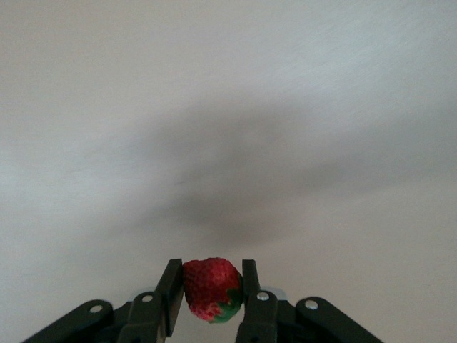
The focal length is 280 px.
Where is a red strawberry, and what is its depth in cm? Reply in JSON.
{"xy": [213, 282], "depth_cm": 14.2}
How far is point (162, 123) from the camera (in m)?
0.255
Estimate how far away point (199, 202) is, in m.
0.271
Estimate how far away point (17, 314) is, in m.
0.351
